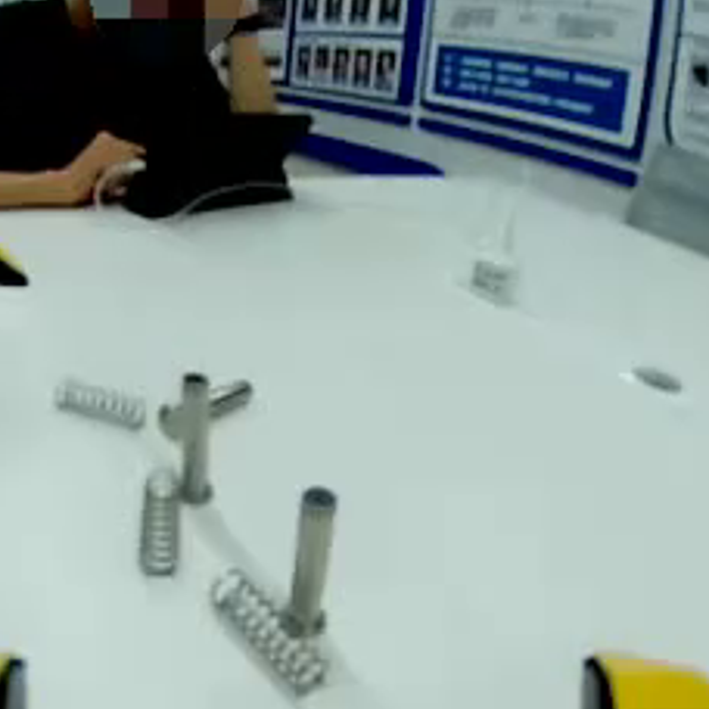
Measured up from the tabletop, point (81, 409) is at 0.00 m.
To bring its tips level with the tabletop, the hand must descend 0.07 m.
